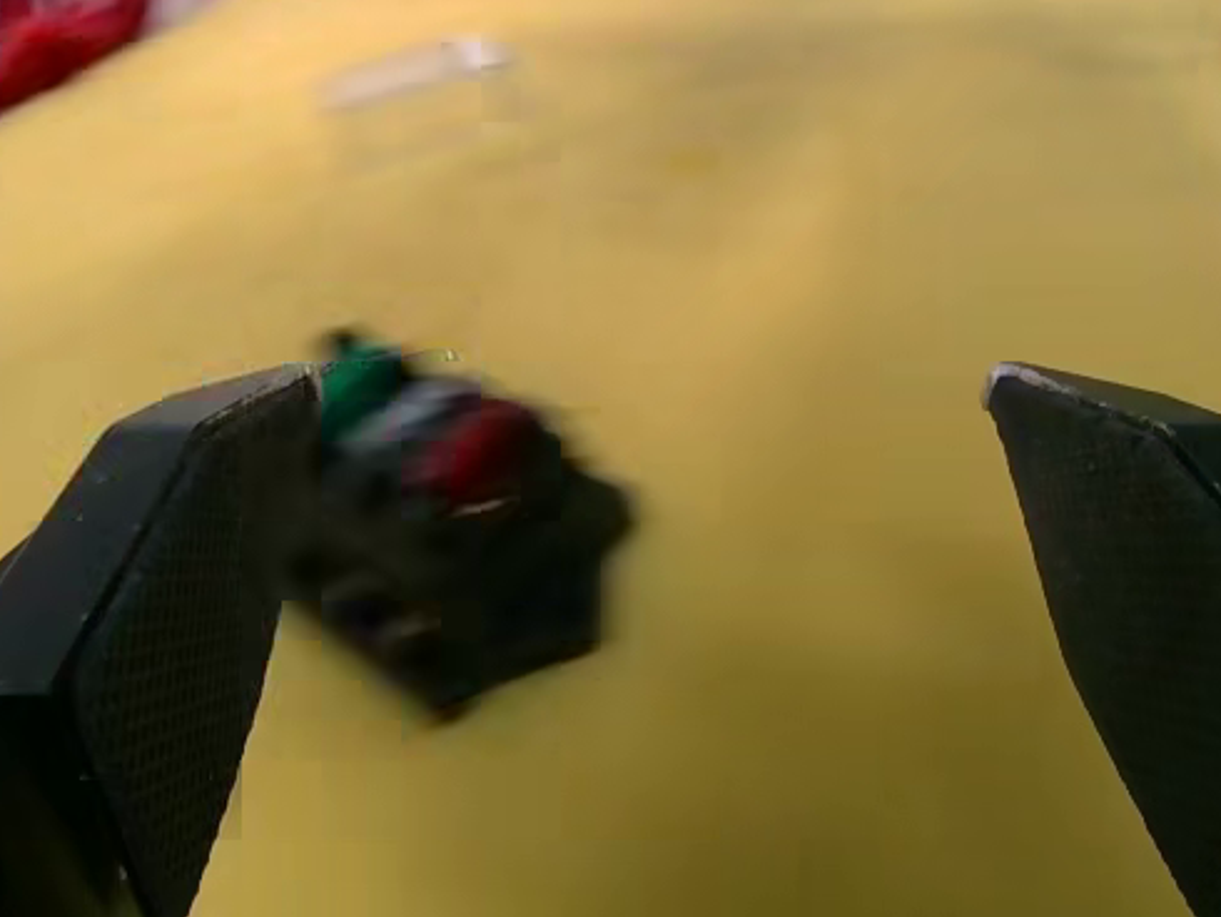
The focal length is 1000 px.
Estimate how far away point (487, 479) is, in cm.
15.2
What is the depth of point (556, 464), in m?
0.163
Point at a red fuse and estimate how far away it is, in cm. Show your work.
Position in the image: (474, 459)
Endpoints: (447, 503), (501, 401)
Size in pixels = √((501 - 447)² + (503 - 401)²) = 115 px
Physical size ≈ 1.8 cm
Depth = focal length × physical size / size in pixels = 1000 × 1.8 / 115 = 15.7 cm
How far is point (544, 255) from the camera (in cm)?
26.9
